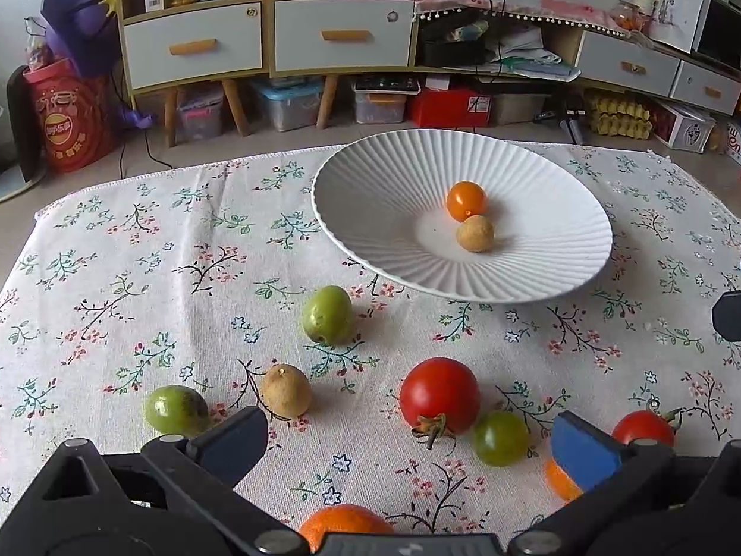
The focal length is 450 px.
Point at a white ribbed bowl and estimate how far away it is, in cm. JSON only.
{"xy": [378, 198], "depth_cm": 31.6}
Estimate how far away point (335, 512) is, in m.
0.156
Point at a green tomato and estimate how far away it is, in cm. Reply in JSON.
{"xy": [500, 437], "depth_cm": 19.8}
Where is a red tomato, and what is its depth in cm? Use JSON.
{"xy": [440, 388], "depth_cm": 20.0}
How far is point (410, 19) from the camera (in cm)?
97.0
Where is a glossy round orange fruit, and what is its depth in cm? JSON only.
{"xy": [345, 517], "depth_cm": 15.3}
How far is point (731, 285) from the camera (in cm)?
32.6
